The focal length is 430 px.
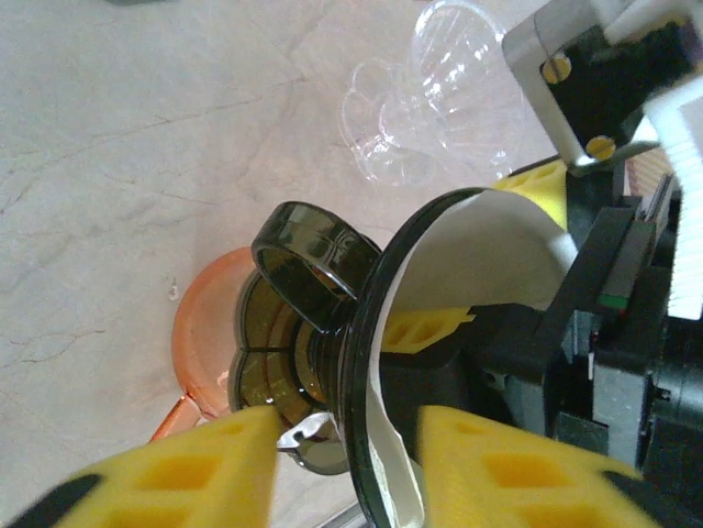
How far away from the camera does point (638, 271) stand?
4.13 inches

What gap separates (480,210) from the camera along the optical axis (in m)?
0.12

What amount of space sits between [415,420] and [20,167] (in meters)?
0.20

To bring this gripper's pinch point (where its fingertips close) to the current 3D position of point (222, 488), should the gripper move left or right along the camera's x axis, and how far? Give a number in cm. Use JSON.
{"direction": "left", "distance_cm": 1.8}

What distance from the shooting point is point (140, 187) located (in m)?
0.22

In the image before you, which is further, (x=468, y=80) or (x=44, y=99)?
(x=468, y=80)

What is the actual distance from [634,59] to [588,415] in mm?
79

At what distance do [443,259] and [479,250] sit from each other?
0.01 m

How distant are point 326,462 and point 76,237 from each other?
0.15 meters

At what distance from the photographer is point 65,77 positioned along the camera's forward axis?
0.672ft

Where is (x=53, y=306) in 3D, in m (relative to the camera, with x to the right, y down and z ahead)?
(-0.134, 0.019, 0.196)

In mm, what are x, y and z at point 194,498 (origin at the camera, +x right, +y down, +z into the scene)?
(-20, 31, 57)

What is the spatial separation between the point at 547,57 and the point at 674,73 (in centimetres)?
2.3

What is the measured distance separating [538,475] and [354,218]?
241 millimetres

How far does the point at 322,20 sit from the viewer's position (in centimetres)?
29.5

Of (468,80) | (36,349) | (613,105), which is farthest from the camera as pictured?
(468,80)

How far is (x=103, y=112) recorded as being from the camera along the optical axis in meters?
0.21

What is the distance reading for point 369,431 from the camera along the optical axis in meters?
0.10

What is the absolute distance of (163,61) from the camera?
232 millimetres

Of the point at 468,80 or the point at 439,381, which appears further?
the point at 468,80

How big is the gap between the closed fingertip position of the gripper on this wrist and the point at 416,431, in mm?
36

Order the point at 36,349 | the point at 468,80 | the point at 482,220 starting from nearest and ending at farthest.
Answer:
the point at 482,220
the point at 36,349
the point at 468,80

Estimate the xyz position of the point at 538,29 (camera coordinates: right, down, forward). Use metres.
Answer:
(0.041, -0.050, 0.090)

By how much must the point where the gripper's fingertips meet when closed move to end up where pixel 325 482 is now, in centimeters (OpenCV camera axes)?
(-1.3, 10.2, 17.9)

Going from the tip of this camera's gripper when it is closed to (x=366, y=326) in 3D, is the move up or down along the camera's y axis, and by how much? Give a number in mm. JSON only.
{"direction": "up", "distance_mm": 22}

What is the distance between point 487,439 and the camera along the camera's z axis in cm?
7.3

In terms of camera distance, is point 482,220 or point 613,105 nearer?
point 613,105
